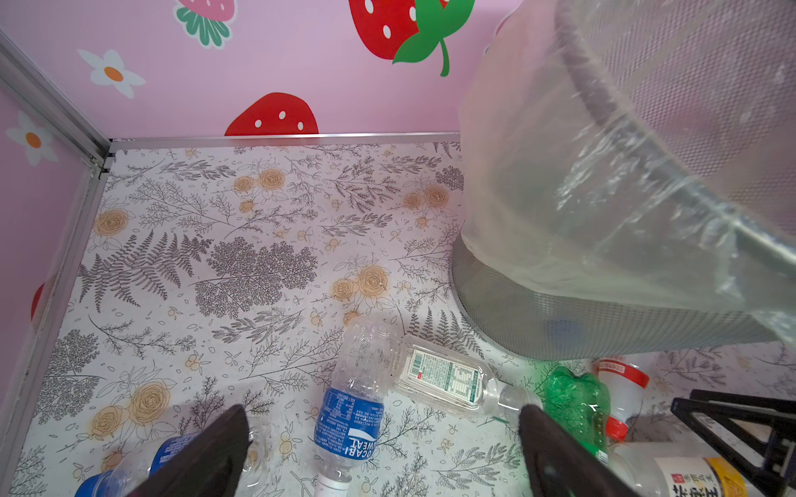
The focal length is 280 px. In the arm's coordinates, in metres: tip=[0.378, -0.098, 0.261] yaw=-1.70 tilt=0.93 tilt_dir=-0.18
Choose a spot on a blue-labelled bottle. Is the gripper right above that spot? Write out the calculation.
Blue-labelled bottle: at (350, 413)
Where the gripper would land: (370, 414)
Error right in the picture ≈ -0.018 m
Error up in the picture ≈ 0.001 m
Picture right, in the arm's axes = (cos(yaw), sin(yaw)) = (cos(-1.70), sin(-1.70)) = (-0.129, -0.992)
Picture up, in the arm's axes = (-sin(yaw), cos(yaw)) = (0.992, -0.129)
Move = error right * picture right + error up * picture up = -0.018 * (-0.129, -0.992) + 0.001 * (0.992, -0.129) = (0.003, 0.018) m
Target = tip + move = (0.378, -0.098) + (0.003, 0.018) = (0.381, -0.080) m
Length of the move = sqrt(0.003^2 + 0.018^2) = 0.018 m
Lined up (within 0.02 m)? 0.018 < 0.02, so yes
